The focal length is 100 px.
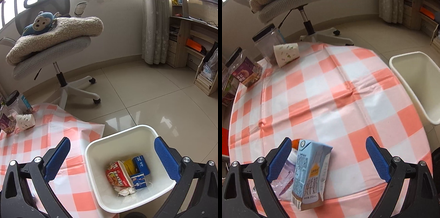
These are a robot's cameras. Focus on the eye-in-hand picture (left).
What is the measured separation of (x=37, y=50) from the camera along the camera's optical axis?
0.346m

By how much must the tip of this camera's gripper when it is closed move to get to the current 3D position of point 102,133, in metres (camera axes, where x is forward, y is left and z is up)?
(0.301, 0.036, -0.065)

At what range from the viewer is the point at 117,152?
36.6cm

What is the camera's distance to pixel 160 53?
1002mm

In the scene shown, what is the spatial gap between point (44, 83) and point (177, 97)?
4.911ft

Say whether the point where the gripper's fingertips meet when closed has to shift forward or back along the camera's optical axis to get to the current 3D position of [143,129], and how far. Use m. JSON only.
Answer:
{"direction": "forward", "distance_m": 0.185}

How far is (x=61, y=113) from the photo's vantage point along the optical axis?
1.500 ft

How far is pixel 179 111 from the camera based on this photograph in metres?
0.641

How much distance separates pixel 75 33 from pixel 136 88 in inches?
26.03

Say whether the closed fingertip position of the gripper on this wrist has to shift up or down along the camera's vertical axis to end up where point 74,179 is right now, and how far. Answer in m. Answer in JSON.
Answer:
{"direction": "down", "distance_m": 0.156}

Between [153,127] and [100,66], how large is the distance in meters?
0.985

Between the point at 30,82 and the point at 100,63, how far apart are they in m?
0.950

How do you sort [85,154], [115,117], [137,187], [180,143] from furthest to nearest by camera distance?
[115,117] → [180,143] → [137,187] → [85,154]

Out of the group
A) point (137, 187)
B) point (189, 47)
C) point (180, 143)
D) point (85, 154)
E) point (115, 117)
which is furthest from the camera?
point (189, 47)

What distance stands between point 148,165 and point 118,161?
14.6cm

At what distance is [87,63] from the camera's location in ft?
3.822

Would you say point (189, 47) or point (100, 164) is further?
point (189, 47)

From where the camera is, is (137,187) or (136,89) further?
(136,89)

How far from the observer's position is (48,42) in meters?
0.340

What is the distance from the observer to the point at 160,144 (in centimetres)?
9.2

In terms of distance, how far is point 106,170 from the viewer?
39.9 cm

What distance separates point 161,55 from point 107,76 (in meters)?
0.729

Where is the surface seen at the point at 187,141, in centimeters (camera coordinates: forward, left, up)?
(48.1, -48.3, -20.3)

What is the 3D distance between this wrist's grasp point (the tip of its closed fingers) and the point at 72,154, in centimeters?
21.7

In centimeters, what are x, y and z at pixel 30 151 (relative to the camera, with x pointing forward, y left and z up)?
(29.3, 31.2, -16.7)

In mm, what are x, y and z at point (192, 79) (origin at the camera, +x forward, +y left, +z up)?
(894, -982, 354)

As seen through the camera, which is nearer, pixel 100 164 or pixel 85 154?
pixel 85 154
